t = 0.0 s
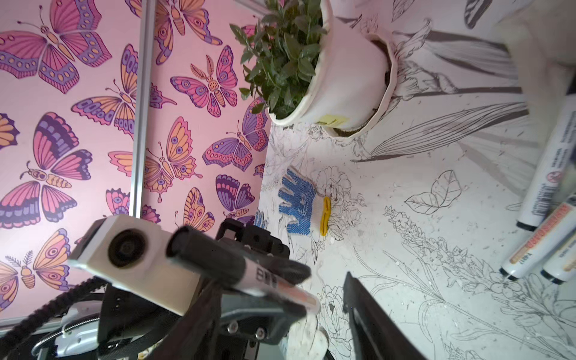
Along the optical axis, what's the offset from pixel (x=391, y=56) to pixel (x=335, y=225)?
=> ~9.8 cm
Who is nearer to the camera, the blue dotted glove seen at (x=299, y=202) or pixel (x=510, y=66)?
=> pixel (x=510, y=66)
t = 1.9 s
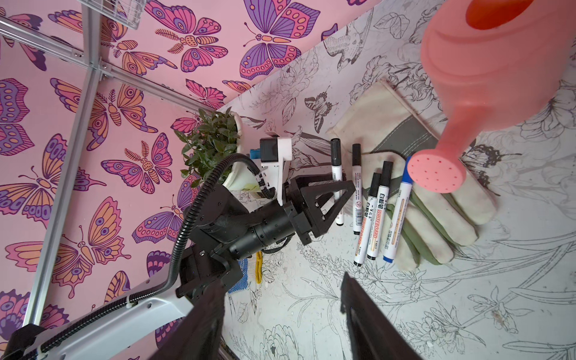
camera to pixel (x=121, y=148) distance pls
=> ~67.5 cm
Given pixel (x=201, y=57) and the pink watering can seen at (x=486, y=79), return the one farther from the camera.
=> pixel (x=201, y=57)
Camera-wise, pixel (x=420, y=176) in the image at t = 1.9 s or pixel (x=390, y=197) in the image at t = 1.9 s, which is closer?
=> pixel (x=420, y=176) in the image at t = 1.9 s
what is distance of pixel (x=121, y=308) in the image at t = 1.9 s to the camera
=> ~26.3 cm
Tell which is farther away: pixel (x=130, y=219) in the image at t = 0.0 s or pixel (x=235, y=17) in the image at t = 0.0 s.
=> pixel (x=235, y=17) in the image at t = 0.0 s
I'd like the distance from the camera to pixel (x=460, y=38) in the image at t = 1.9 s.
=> ~17.4 cm
